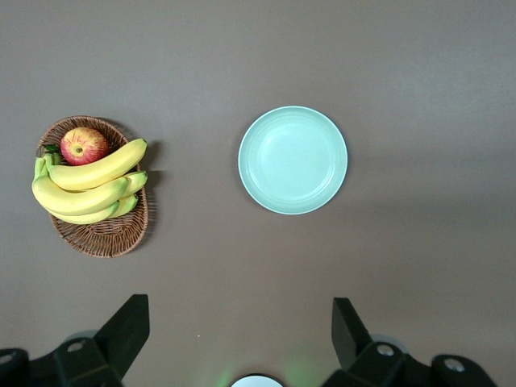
### If the robot turned its wrist camera as little as possible so that the brown wicker basket @ (110, 238) ended up dead centre, would it turn left or right?
left

### Suppose the picture is rotated 270 degrees counterclockwise. Is the brown wicker basket @ (110, 238) then in the top or bottom half?
top

